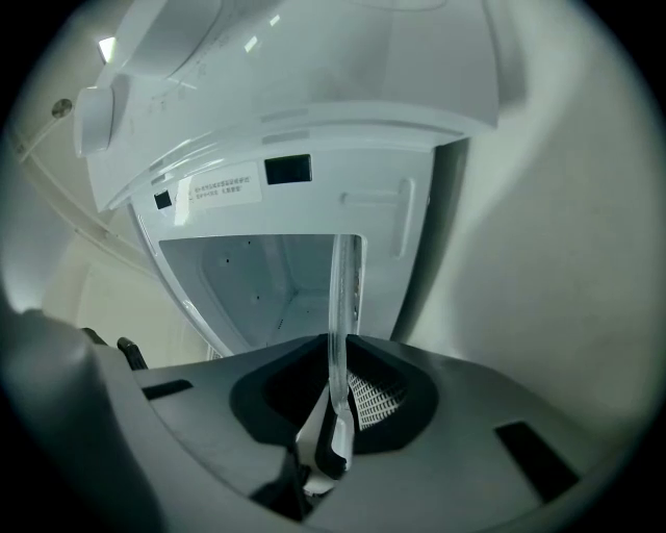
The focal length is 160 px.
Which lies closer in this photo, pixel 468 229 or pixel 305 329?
pixel 468 229

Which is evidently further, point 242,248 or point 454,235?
point 242,248

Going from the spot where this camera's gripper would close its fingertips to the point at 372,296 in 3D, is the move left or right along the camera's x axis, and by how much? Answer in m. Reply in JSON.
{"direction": "right", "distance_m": 0.030}

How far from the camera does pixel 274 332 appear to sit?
1.060ft

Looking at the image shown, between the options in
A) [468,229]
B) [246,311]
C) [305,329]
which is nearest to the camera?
[468,229]

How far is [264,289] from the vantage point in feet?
1.09

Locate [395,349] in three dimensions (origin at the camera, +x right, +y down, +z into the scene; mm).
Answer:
(36, 51, 83)

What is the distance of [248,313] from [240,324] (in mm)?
33

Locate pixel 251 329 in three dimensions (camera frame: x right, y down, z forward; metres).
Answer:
(-0.155, 0.121, 0.254)

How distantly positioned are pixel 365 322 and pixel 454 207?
0.09 m

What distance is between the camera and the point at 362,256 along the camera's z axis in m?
0.08

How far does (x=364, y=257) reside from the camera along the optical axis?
82 millimetres

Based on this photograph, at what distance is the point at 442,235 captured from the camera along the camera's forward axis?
80 mm

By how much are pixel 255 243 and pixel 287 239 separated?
90mm

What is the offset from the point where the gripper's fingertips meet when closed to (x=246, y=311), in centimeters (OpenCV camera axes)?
(-15.4, 3.3, 14.6)

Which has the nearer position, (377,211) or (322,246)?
(377,211)

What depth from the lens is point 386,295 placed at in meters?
0.10

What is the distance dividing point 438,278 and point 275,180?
10.3 centimetres

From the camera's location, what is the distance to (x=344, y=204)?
68mm

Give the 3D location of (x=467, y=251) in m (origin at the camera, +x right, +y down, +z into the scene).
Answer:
(0.061, -0.006, 0.060)

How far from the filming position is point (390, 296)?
9.5 centimetres

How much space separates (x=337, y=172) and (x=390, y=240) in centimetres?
4.1

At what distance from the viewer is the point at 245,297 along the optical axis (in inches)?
10.15

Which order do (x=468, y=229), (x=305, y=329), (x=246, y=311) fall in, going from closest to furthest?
(x=468, y=229) → (x=246, y=311) → (x=305, y=329)

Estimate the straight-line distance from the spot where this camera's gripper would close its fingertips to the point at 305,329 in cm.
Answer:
27.4

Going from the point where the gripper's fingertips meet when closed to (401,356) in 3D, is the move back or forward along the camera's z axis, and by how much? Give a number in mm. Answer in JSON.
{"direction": "back", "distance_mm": 34}

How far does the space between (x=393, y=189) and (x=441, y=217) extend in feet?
0.13
